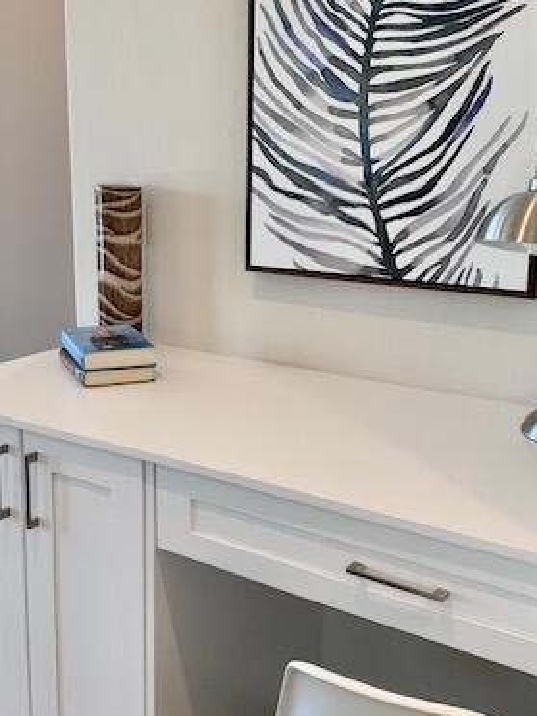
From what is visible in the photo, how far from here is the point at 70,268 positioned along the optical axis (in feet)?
12.2

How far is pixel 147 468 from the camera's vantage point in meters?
1.56

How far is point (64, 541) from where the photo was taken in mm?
1706

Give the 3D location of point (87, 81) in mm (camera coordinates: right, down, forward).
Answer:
(-435, -665, 2166)

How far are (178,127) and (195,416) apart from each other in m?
0.75

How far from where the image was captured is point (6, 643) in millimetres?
1846

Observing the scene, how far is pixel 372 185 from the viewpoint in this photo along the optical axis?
1820 mm

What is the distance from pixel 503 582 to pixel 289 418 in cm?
55

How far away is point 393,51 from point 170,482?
2.99 feet

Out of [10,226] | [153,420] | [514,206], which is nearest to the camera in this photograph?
[514,206]

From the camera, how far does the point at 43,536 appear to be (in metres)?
1.73

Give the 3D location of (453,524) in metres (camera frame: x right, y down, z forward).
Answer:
(0.25, 0.22, 1.26)

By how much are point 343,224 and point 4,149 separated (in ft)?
6.27

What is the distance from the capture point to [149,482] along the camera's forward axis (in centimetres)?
156

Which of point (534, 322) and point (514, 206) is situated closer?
point (514, 206)

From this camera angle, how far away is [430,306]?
6.06ft

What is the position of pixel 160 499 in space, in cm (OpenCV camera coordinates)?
(-18, 24, 156)

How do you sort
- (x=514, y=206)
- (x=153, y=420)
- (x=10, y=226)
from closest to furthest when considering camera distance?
(x=514, y=206)
(x=153, y=420)
(x=10, y=226)

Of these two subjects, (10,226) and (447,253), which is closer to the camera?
(447,253)

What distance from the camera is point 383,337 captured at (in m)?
1.92

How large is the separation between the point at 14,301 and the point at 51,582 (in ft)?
6.39

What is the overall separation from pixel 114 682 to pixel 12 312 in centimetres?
206

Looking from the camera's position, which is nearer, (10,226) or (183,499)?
(183,499)
